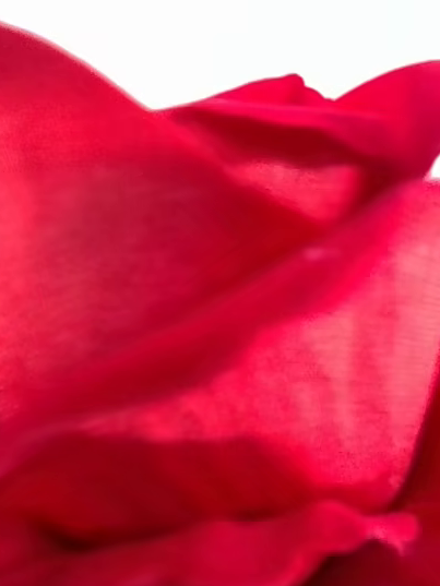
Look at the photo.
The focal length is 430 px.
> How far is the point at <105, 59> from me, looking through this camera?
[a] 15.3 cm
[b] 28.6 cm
b
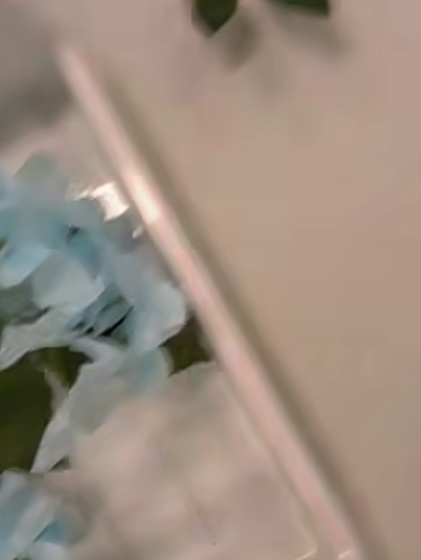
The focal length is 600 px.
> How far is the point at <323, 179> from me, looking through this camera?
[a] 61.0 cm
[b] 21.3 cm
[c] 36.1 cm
c
